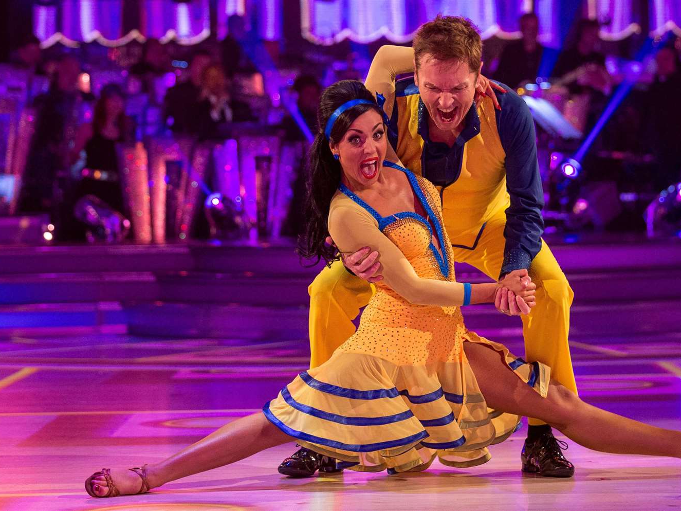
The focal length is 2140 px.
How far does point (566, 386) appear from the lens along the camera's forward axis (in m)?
5.57

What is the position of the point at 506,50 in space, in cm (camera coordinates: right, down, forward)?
(131, -162, 1688)

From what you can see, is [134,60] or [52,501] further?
[134,60]

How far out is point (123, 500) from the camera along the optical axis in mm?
5057

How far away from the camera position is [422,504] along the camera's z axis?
4885 millimetres

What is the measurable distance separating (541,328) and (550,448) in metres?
0.32

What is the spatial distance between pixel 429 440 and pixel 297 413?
34cm

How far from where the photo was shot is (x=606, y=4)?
21.6 m

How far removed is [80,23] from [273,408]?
16776 millimetres

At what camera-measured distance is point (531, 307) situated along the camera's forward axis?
5.40 meters

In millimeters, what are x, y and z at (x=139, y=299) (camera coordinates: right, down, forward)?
(-1154, 255, 12271)

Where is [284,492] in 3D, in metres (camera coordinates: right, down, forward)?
(-0.14, 0.58, 5.22)

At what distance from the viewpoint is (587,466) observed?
5.75m

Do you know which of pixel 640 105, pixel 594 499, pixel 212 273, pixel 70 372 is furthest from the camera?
pixel 640 105

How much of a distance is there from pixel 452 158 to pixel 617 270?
613 centimetres

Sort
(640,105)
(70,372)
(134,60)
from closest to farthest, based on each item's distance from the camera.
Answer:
(70,372) → (640,105) → (134,60)

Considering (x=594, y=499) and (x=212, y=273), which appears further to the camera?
(x=212, y=273)

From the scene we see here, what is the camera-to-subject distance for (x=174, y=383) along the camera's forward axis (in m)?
8.57

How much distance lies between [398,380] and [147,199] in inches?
447

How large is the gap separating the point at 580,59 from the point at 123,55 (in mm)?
6390

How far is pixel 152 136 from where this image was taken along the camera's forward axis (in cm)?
1636

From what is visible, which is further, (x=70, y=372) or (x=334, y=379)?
(x=70, y=372)

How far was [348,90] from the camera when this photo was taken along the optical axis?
5.22 metres
